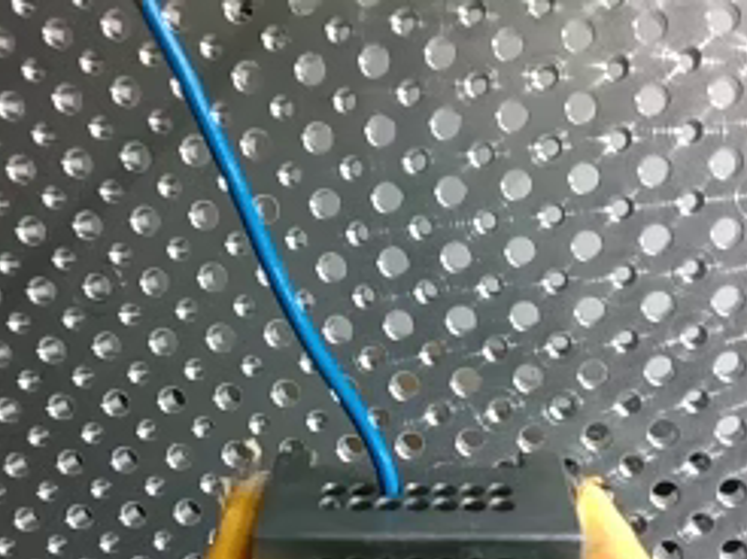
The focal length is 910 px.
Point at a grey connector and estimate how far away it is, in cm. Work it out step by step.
Location: (414, 511)
Edges: (253, 530), (578, 534)
Size in the image = sqrt((578 - 253)**2 + (534 - 530)**2) = 325 px
Physical size ~ 4.4 cm
Depth = focal length * physical size / size in the image = 910 * 4.4 / 325 = 12.3 cm
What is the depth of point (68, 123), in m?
0.295
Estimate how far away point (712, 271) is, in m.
0.274
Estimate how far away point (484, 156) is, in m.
0.280
